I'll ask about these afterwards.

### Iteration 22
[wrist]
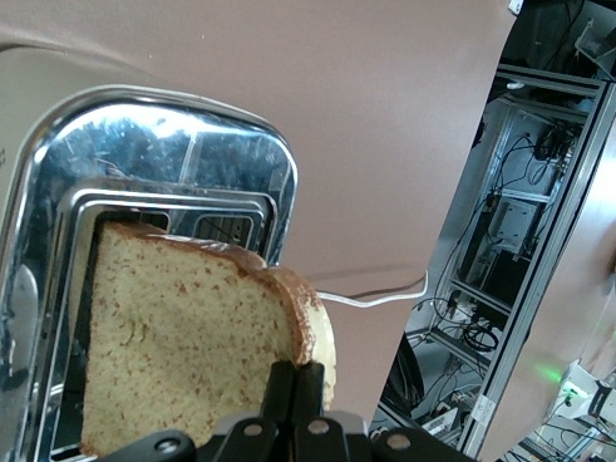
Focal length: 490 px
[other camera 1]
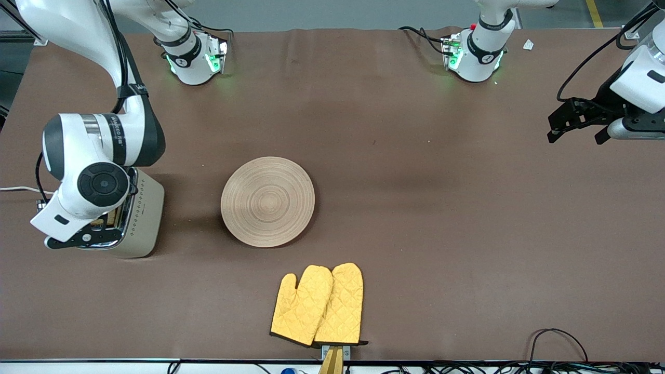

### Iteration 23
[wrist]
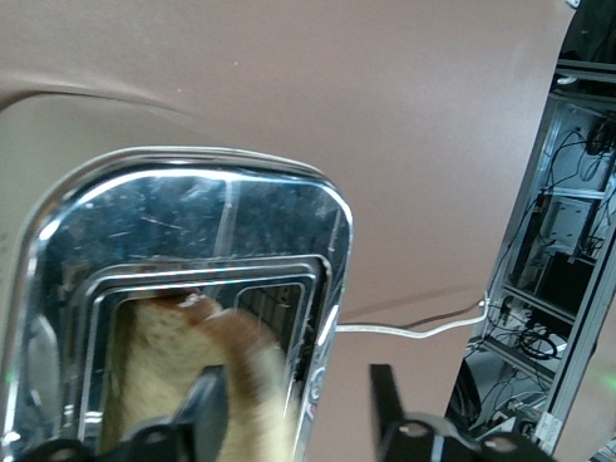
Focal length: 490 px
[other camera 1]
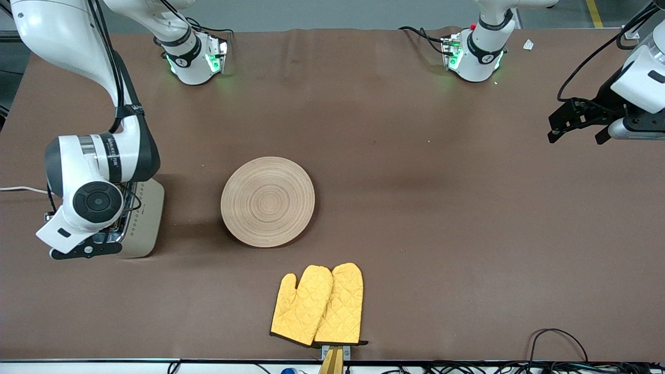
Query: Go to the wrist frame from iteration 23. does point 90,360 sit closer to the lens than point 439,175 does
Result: yes
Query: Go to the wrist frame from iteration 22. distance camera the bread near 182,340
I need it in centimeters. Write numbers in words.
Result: nineteen centimetres
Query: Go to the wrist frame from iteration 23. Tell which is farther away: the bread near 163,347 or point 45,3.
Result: point 45,3
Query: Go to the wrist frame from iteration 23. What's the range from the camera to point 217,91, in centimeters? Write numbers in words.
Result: thirty-six centimetres
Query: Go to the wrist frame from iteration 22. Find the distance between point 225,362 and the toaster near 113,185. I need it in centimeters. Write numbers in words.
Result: ten centimetres
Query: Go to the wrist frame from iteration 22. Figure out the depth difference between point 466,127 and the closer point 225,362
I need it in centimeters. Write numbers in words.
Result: fifty-three centimetres
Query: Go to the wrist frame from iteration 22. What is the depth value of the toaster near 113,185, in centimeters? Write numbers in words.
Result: twenty-two centimetres
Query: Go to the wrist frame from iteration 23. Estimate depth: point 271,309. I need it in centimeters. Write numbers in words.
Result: twenty-four centimetres
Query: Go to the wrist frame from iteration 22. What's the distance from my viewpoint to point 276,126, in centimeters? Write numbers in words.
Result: forty-nine centimetres
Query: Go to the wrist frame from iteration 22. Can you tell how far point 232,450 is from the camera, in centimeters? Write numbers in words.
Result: eleven centimetres
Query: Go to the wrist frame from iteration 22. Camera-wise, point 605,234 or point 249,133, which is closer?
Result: point 249,133
